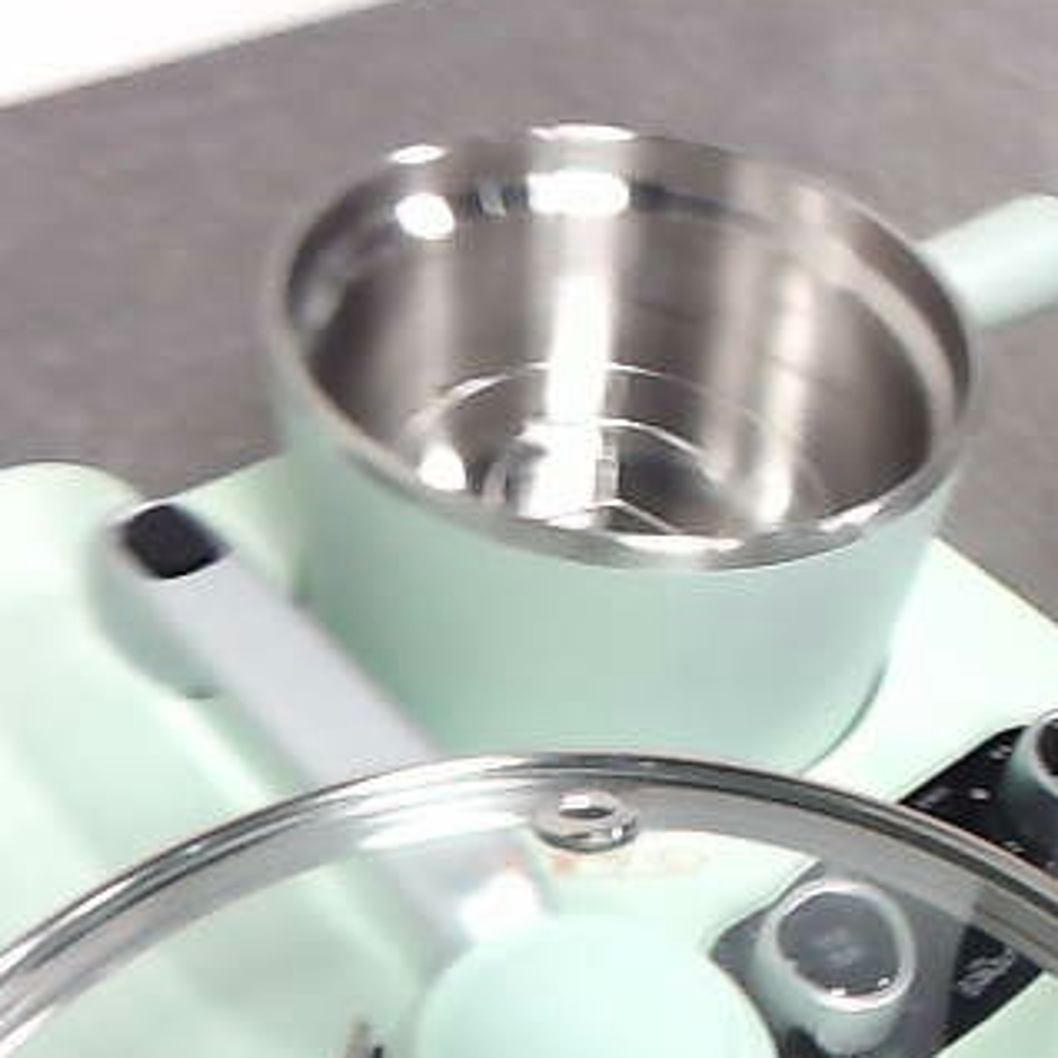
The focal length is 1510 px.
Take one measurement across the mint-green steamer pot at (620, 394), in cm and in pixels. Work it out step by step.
True span ≈ 14.0 cm
Opposite edges: (282, 426), (956, 461)
Apparent span = √((956 - 282)² + (461 - 426)²) = 675 px
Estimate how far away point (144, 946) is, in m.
0.177
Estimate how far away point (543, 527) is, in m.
0.285
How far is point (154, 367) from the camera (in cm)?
53.0
